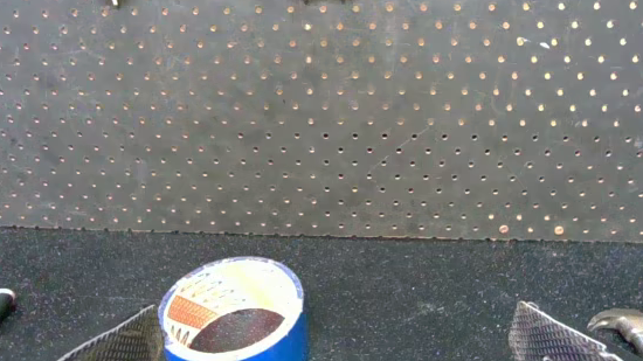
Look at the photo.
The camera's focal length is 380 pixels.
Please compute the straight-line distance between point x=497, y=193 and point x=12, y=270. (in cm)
approximately 45.5cm
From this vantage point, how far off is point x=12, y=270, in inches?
approximately 14.3in
